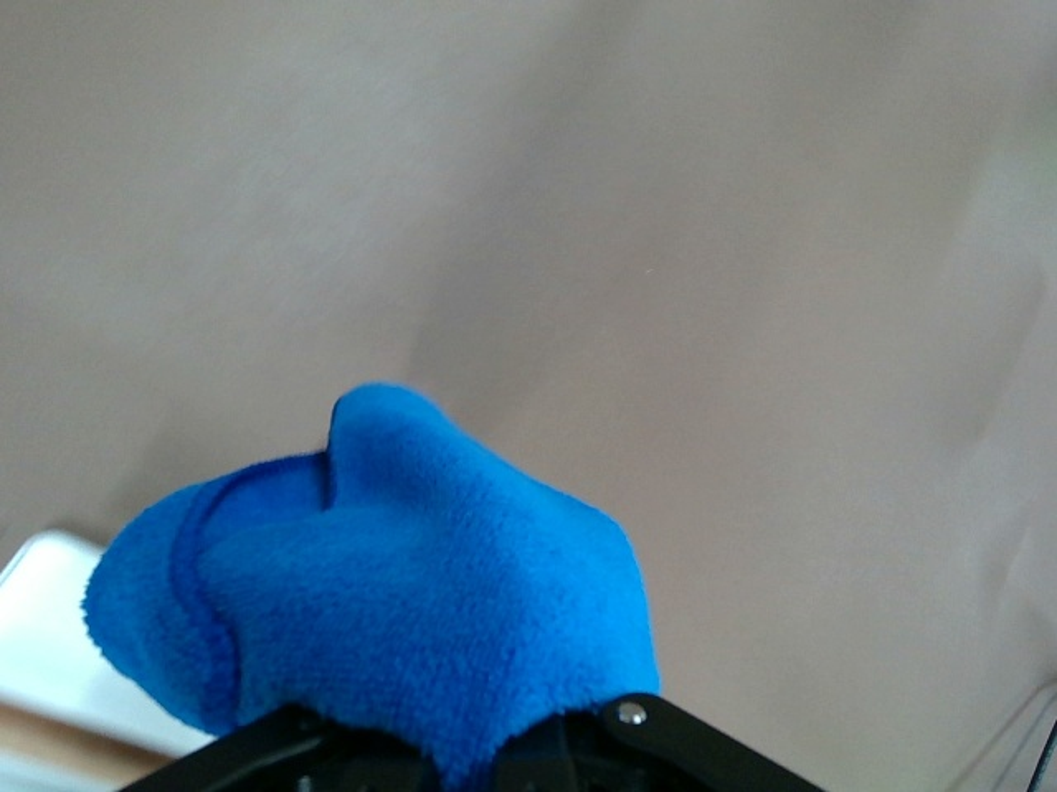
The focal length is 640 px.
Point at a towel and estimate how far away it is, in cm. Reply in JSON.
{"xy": [387, 581], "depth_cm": 10.6}
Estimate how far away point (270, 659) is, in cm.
10.2
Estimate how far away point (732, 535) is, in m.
0.459
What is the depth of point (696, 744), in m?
0.099
